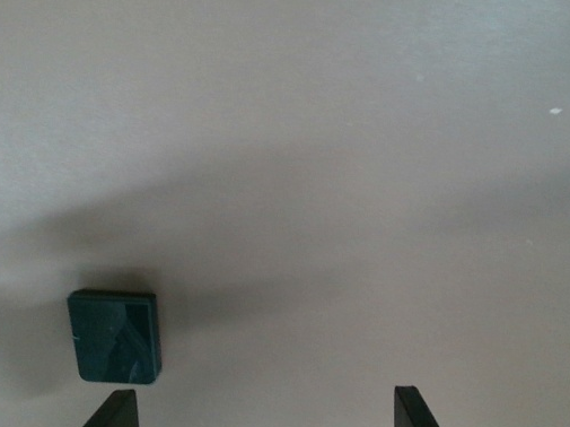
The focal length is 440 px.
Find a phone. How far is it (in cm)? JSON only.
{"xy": [114, 337], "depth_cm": 37.4}
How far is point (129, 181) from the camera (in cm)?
34.7
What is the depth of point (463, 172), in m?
0.327
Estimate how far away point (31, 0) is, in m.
0.313
